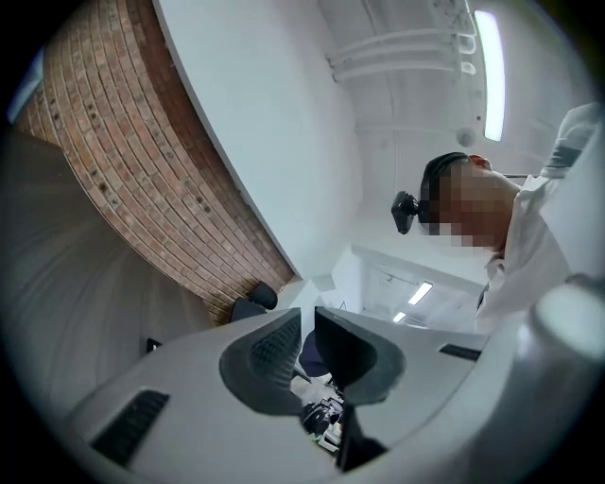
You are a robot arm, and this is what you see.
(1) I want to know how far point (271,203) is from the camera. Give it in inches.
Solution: 35.7
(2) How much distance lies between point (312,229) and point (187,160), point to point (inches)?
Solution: 42.4
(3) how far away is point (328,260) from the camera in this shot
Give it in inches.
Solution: 61.6
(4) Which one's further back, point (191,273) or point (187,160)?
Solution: point (191,273)
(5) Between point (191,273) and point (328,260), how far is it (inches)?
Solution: 50.1
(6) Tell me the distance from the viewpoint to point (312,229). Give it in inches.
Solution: 52.6
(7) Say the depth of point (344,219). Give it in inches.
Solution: 72.0
